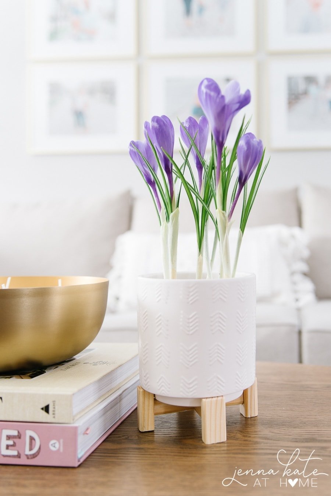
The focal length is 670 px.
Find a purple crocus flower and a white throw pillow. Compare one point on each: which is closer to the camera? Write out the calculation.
Purple crocus flower: pixel (221, 110), depth: about 65.3 cm
White throw pillow: pixel (253, 258), depth: about 175.9 cm
Depths: 65.3 < 175.9
Closer: purple crocus flower
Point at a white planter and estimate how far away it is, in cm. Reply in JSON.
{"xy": [196, 336], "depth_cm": 69.9}
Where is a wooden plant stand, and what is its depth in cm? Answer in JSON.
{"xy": [205, 411], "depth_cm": 69.4}
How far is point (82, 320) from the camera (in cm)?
74.7
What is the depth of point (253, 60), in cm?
246.3
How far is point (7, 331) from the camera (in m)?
0.692
